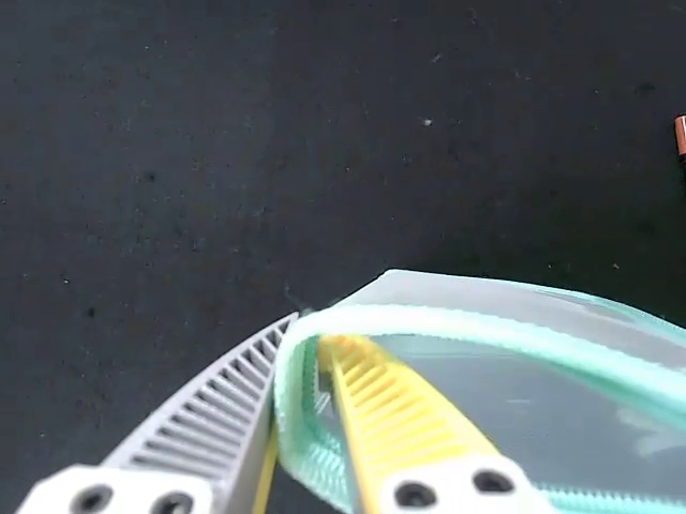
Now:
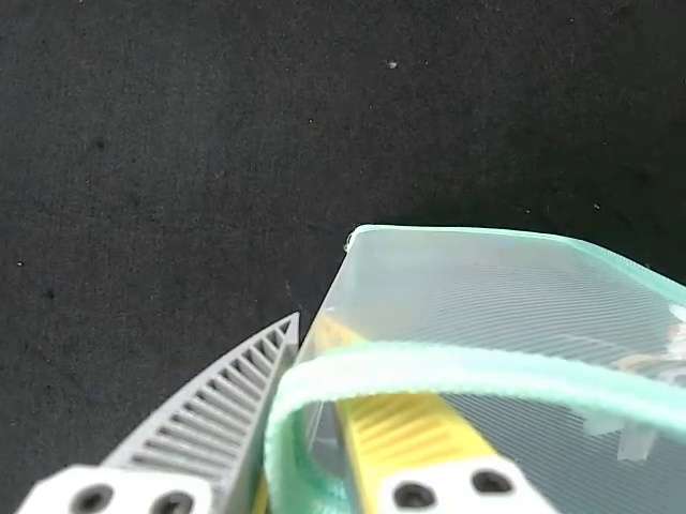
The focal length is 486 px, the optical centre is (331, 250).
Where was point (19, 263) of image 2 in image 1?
[66, 281]
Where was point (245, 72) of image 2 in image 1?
[291, 120]
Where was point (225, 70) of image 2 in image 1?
[272, 117]
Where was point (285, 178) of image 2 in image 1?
[320, 219]
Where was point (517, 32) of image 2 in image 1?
[544, 100]
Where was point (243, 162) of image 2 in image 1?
[282, 202]
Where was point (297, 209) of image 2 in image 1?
[329, 249]
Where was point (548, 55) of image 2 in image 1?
[573, 122]
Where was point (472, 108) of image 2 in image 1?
[499, 167]
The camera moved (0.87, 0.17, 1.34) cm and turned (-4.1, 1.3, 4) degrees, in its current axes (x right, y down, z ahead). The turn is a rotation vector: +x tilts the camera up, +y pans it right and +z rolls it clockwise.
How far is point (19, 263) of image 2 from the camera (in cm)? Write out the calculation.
Same point in image 1: (66, 281)
Lens distortion: small
Corrected for the turn = (66, 281) rotated by (4.1, -1.3, -4) degrees = (54, 265)
Disparity in x = 54 - 19 = 35 px
Pixels from centre = 54 - 331 = -277 px
Depth = (focal length · move right - pixels from centre · move ahead) / disparity = (486 · 0.87 - (-277) · 1.34) / 35 = (422.82 - (-371.18)) / 35 = 794 / 35 = 22.7 cm
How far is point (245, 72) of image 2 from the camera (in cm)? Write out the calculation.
Same point in image 1: (291, 120)
Lens distortion: small
Corrected for the turn = (291, 120) rotated by (4.1, -1.3, -4) degrees = (268, 85)
Disparity in x = 268 - 245 = 23 px
Pixels from centre = 268 - 331 = -63 px
Depth = (focal length · move right - pixels from centre · move ahead) / disparity = (486 · 0.87 - (-63) · 1.34) / 23 = (422.82 - (-84.42)) / 23 = 507.24 / 23 = 22.1 cm
